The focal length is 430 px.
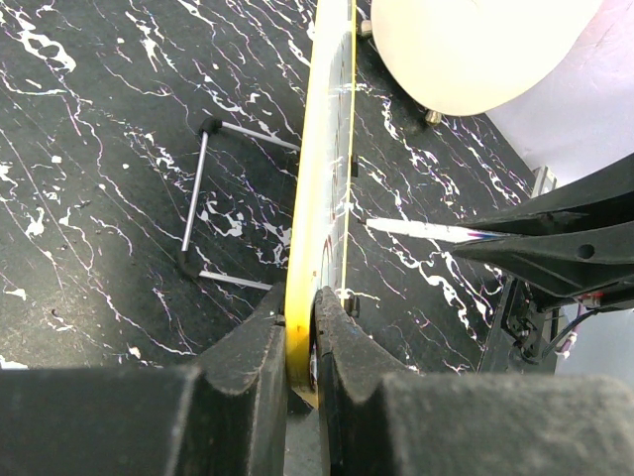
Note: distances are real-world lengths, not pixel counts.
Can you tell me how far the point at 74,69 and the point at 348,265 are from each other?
0.30m

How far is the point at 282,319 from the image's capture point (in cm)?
10.9

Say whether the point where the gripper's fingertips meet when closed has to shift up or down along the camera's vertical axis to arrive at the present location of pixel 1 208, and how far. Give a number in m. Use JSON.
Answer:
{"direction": "up", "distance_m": 0.039}

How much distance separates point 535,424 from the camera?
0.03 meters

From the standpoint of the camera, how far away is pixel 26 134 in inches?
11.94

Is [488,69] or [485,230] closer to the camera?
[485,230]

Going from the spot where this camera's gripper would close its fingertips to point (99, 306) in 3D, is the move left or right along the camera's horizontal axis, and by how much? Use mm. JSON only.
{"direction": "left", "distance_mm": 146}

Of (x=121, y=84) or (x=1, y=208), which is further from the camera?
(x=121, y=84)

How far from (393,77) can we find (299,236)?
552mm

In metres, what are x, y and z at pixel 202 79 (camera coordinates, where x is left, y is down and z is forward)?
(0.111, -0.153, 0.413)

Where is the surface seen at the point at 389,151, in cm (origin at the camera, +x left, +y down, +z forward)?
(-9.2, -10.9, 54.4)

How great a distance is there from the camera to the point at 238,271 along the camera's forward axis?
1.199ft

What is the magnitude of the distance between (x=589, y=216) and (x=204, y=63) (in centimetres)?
35.7

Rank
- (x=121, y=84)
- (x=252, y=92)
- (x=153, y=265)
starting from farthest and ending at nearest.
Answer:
(x=252, y=92) → (x=121, y=84) → (x=153, y=265)

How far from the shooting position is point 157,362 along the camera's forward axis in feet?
0.99

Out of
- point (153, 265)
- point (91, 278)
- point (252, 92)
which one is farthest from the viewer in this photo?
point (252, 92)

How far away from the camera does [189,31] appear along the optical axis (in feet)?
1.39

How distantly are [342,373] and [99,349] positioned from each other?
0.868 ft

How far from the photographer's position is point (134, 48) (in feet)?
1.25

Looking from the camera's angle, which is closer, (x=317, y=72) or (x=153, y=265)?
(x=317, y=72)

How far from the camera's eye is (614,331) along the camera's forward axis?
74.2cm

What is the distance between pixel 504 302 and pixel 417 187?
0.19 metres

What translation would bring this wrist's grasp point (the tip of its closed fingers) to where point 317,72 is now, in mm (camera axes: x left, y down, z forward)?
(-6, -72, -12)

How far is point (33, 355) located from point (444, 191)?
49.4 centimetres

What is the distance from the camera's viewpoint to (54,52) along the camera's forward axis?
336 millimetres

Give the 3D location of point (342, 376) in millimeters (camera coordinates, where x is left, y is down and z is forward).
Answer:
(-4, 23, 72)

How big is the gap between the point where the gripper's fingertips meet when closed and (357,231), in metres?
0.32
